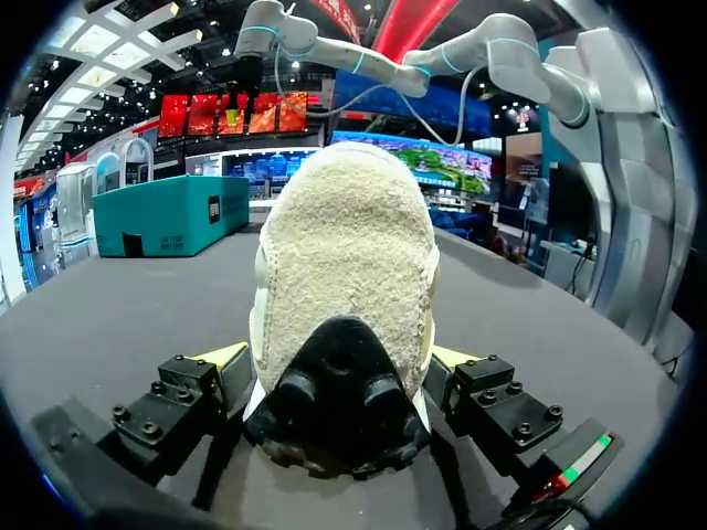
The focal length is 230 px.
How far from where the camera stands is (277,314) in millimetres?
61

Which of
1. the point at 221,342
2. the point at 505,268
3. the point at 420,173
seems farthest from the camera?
the point at 420,173

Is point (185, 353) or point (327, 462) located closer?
point (327, 462)

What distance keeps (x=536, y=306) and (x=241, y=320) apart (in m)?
0.33

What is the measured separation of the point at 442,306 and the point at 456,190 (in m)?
2.77

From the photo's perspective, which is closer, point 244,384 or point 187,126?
point 244,384

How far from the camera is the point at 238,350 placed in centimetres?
9.0

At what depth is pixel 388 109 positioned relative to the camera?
213.2 cm

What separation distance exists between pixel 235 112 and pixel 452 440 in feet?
2.11

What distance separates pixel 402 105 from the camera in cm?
211.6

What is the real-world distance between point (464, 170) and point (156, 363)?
2975 mm

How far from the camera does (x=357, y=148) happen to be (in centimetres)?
5.9

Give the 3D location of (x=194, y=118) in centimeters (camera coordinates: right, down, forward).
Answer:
(-354.1, -341.3, 380.9)

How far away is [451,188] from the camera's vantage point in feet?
8.11

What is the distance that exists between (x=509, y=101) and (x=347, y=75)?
147.26 inches

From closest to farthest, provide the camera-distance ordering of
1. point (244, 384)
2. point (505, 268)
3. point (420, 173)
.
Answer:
point (244, 384) → point (505, 268) → point (420, 173)

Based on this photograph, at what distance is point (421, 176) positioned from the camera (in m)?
2.35

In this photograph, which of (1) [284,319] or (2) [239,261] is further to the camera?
(2) [239,261]

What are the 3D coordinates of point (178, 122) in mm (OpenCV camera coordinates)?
(-3973, -3373, 3667)

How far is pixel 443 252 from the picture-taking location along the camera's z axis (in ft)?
1.42

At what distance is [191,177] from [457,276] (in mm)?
447

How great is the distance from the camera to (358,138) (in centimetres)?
211.0

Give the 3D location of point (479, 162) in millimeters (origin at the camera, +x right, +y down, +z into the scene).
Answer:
(1628, -1240, 2320)
